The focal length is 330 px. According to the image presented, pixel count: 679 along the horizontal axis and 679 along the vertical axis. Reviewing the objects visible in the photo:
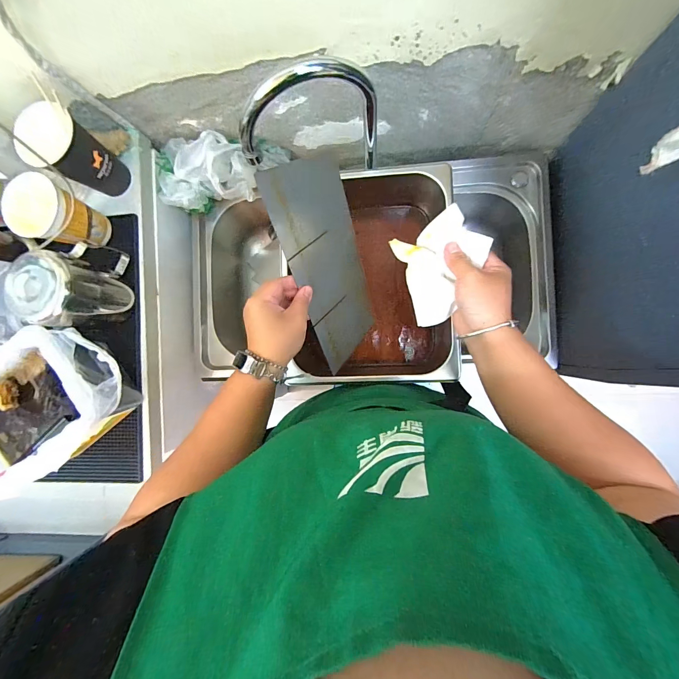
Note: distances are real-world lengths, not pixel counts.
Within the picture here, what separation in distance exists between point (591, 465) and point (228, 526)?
323 mm

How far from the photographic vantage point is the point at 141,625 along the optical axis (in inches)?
6.29

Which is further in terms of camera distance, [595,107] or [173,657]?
[595,107]

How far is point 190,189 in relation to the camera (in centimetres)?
60.2

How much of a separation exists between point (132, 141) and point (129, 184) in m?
0.07

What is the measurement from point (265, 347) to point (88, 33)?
45.0cm

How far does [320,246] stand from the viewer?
42.5 cm

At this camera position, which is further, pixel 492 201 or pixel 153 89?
pixel 492 201

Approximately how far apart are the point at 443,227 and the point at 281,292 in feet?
0.67

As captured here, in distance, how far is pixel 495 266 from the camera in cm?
35.9

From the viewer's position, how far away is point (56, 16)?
1.267 feet

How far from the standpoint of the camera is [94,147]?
503mm

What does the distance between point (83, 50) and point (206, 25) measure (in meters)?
0.16

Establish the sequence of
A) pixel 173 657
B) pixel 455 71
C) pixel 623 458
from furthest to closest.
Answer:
pixel 455 71 > pixel 623 458 > pixel 173 657

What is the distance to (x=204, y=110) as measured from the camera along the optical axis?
0.55 meters

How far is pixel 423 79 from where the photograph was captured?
0.50 metres

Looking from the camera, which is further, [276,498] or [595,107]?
[595,107]

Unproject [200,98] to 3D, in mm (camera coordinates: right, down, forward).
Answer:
(-218, -377, 521)

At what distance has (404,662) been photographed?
130 millimetres

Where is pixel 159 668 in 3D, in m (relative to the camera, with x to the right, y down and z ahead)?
(-0.077, 0.141, 0.142)

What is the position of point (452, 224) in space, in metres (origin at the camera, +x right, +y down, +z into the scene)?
(0.128, -0.130, 0.378)

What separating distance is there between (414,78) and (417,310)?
0.36 m

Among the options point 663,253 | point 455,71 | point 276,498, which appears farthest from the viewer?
point 455,71
